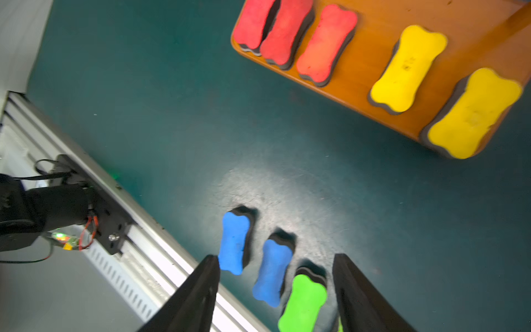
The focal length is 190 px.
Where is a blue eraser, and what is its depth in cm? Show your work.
Location: (279, 248)
Endpoints: (264, 301), (281, 239)
Apparent size = sqrt((281 - 264)^2 + (301 - 239)^2) = 64 px
Real size: about 7.4 cm
Depth = focal length * real size / apparent size = 190 * 7.4 / 64 = 22.0 cm
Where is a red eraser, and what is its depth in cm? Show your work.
Location: (332, 36)
Endpoints: (311, 37), (341, 52)
Apparent size = sqrt((341 - 311)^2 + (52 - 37)^2) = 34 px
Real size: about 3.5 cm
Depth = focal length * real size / apparent size = 190 * 3.5 / 34 = 19.6 cm
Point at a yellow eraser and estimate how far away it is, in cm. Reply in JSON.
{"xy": [419, 45], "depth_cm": 17.2}
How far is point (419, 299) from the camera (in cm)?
19.6
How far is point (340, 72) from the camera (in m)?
0.21
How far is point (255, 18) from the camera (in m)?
0.21
